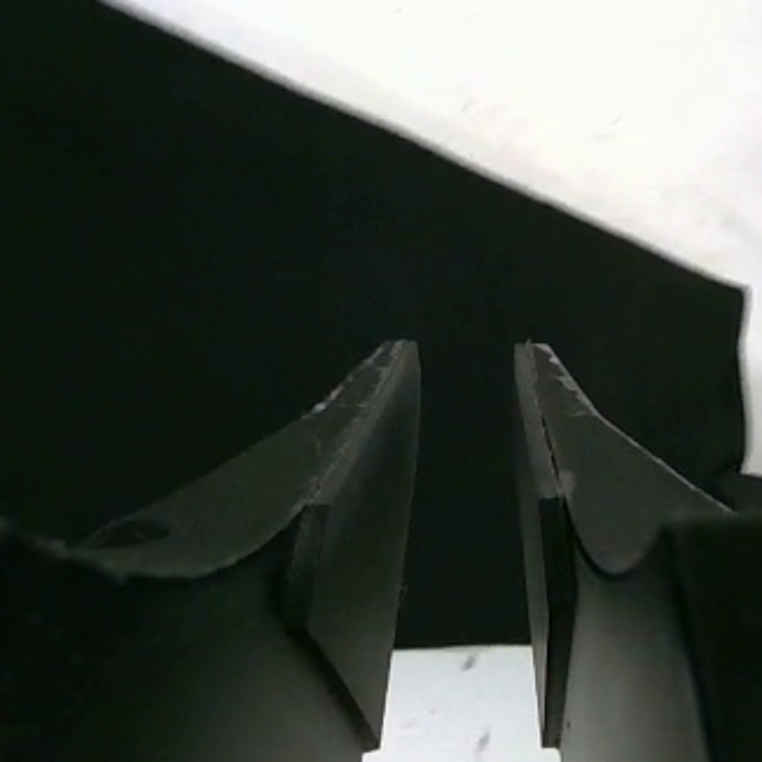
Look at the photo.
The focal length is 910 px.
Q1. Sideways, where's the black fabric at (73,255) compared to the fingertips (cm)?
A1. left by 9.9 centimeters

Q2. Moving forward 14 centimeters along where it's aimed, does the hand stay short of the black fabric at (73,255)?
A2. nope

